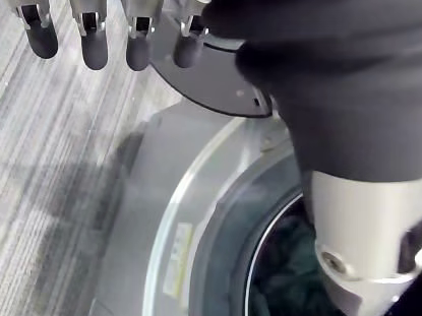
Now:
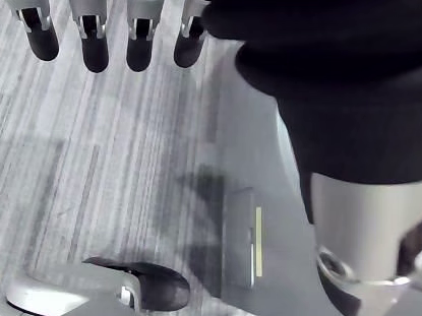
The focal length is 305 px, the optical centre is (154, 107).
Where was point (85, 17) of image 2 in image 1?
on the gripper
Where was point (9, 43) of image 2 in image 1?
out of view
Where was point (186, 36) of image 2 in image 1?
on the gripper
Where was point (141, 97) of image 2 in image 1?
[33, 170]
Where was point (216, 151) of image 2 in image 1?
[101, 242]
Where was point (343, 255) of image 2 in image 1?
on the gripper
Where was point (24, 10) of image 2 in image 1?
on the gripper
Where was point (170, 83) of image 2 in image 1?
[71, 157]
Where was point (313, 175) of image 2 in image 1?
on the gripper
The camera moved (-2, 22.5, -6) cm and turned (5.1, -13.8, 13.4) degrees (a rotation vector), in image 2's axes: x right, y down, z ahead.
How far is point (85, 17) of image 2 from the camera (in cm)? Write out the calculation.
Same point in image 1: it moves with the camera, so can't triangulate
Estimated depth ≈ 14.2 cm
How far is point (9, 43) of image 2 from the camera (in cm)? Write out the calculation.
Same point in image 1: out of view, so can't triangulate
Estimated depth ≈ 65.9 cm
